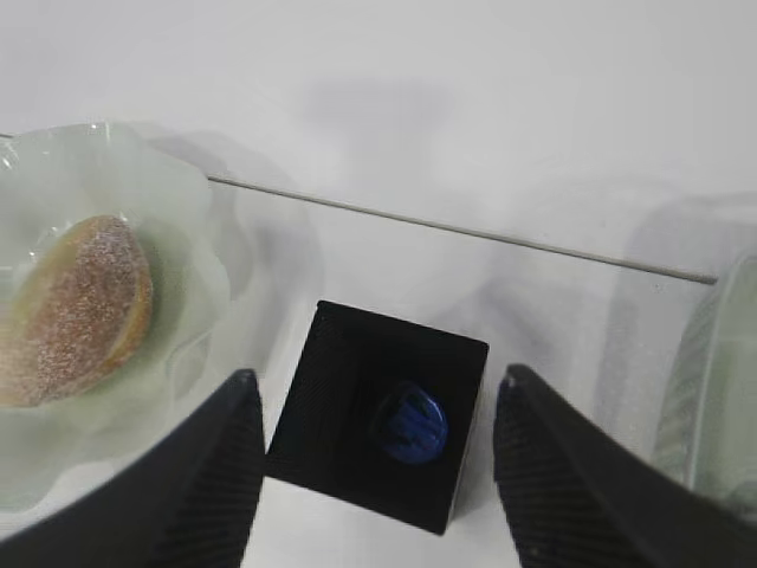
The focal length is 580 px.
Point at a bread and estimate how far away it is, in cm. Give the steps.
Location: (73, 307)
Opposite edges: (76, 225), (76, 393)
Size in the image = 393 − 225 = 168 px
Physical size ≈ 9.6 cm
Depth = focal length × physical size / size in the image = 580 × 9.6 / 168 = 33.1 cm
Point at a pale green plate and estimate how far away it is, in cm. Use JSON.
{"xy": [202, 255], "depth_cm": 32.8}
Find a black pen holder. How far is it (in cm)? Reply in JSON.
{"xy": [380, 413], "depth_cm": 30.7}
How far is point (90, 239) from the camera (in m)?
0.33
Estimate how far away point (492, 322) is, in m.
0.34
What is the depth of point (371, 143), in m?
0.39
